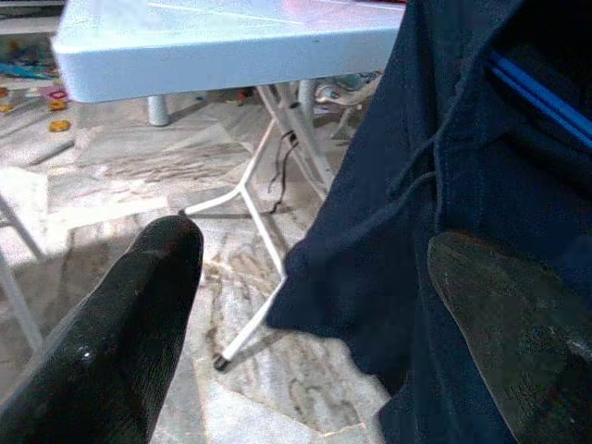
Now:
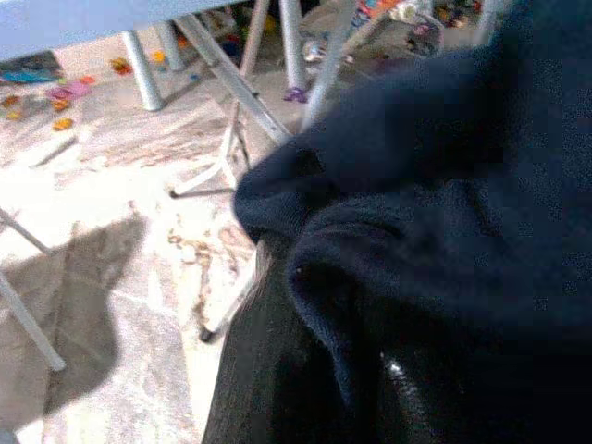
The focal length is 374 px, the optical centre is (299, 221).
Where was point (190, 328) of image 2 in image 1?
[201, 355]
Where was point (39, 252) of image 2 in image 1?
[31, 259]
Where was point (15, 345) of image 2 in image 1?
[2, 360]
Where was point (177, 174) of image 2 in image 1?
[184, 193]
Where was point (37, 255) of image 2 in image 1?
[28, 262]
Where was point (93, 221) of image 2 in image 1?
[93, 231]
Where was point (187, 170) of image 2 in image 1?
[195, 191]
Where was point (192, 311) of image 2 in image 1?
[204, 337]
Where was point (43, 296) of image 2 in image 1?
[36, 307]
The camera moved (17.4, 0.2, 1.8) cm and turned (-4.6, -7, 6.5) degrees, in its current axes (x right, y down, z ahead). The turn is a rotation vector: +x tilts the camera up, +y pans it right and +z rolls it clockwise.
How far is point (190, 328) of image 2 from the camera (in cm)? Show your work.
In image 1: (201, 355)
Lens distortion: small
Corrected for the turn = (201, 355) rotated by (4.6, 7, -6.5) degrees = (264, 327)
Parallax in x = 264 - 190 = 74 px
Pixels from centre = 264 - 299 = -35 px
Depth = (focal length * move right - pixels from centre * move ahead) / parallax = (374 * 17.4 - (-35) * 1.8) / 74 = (6507.6 - (-63)) / 74 = 6570.6 / 74 = 88.8 cm
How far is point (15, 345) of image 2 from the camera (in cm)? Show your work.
In image 1: (2, 360)
Lens distortion: small
Corrected for the turn = (2, 360) rotated by (4.6, 7, -6.5) degrees = (91, 344)
Parallax in x = 91 - 15 = 76 px
Pixels from centre = 91 - 299 = -208 px
Depth = (focal length * move right - pixels from centre * move ahead) / parallax = (374 * 17.4 - (-208) * 1.8) / 76 = (6507.6 - (-374.4)) / 76 = 6882 / 76 = 90.6 cm
